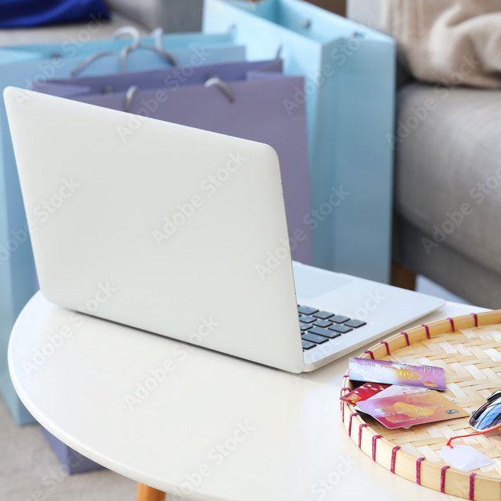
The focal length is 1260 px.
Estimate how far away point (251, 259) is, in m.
1.068
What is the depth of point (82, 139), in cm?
111.4
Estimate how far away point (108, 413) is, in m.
1.066
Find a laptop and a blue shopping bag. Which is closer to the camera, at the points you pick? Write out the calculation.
Laptop: pixel (182, 239), depth ≈ 109.7 cm
Blue shopping bag: pixel (5, 166), depth ≈ 168.7 cm
Depths: 109.7 < 168.7
Closer: laptop
